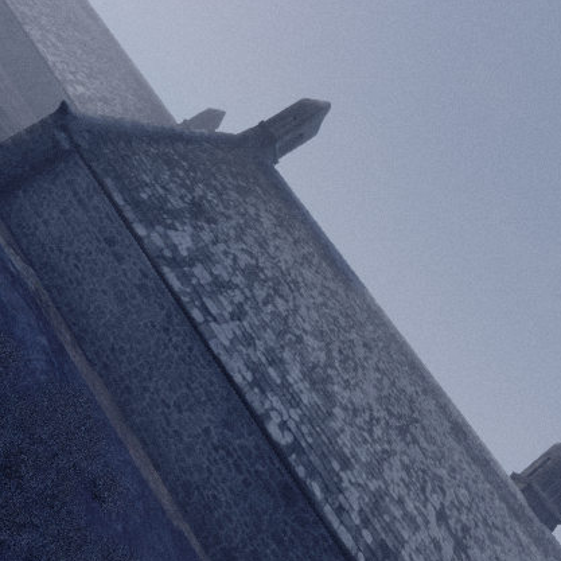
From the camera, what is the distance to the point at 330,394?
43.7ft

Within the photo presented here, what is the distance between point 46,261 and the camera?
40.4 feet

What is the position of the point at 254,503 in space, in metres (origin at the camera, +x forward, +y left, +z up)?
(10.90, 0.63, -5.60)

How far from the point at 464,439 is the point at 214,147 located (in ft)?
50.8

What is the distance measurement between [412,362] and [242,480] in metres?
9.49

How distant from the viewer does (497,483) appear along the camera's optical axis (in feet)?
54.6

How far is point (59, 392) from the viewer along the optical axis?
320 inches

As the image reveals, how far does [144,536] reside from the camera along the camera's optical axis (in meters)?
8.54

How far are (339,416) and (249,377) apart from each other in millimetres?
3269

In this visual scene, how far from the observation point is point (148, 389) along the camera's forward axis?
11531mm

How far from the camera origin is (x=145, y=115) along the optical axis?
36154 millimetres

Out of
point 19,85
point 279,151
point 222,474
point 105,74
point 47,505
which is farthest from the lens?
point 105,74

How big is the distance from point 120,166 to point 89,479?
9.27 meters

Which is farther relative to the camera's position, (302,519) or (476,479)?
(476,479)

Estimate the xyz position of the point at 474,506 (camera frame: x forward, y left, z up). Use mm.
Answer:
(14778, -6697, -7777)

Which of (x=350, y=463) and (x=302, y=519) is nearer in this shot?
(x=302, y=519)

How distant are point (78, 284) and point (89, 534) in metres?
7.38

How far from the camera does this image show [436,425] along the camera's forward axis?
16.2 metres

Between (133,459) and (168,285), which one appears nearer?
(133,459)

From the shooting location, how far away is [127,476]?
9.43m

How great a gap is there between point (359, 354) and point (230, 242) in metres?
6.13

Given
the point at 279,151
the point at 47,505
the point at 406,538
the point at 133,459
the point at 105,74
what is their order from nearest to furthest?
the point at 47,505
the point at 133,459
the point at 406,538
the point at 279,151
the point at 105,74

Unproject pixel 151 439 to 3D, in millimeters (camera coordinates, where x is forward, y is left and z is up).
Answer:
(11252, 3320, -4087)
